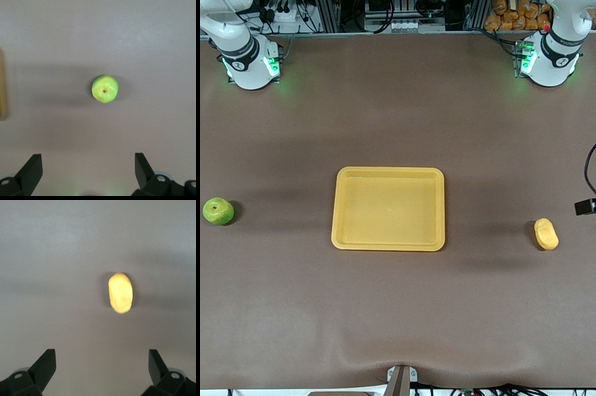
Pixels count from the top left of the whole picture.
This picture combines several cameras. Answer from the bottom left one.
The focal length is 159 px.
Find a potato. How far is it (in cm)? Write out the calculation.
Position in the image: (120, 292)
Edges: (118, 272), (123, 313)
Span in pixels = sqrt((123 - 118)^2 + (313 - 272)^2) = 41 px
Real span: about 9.3 cm
Depth = focal length * real span / span in pixels = 159 * 9.3 / 41 = 36.1 cm
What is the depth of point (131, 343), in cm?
43.9
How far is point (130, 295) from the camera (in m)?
0.349
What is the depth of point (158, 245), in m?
0.355
